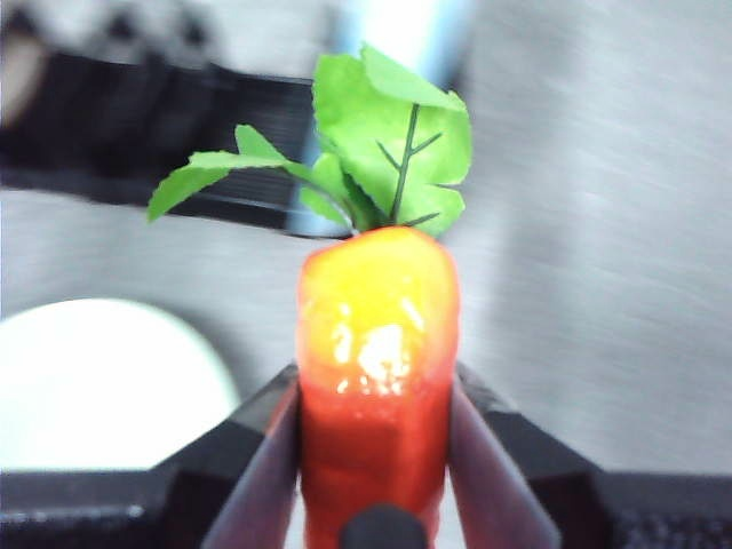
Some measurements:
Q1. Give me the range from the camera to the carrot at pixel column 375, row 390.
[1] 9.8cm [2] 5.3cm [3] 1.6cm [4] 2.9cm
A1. 1

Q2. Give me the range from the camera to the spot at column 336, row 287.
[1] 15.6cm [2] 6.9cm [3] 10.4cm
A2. 3

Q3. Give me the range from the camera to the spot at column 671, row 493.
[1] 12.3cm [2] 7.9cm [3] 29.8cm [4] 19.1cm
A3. 2

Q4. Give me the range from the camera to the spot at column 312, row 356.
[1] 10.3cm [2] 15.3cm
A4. 1

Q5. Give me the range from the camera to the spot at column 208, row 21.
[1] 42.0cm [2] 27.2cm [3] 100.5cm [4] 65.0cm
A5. 1

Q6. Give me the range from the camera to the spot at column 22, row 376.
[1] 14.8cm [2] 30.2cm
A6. 2

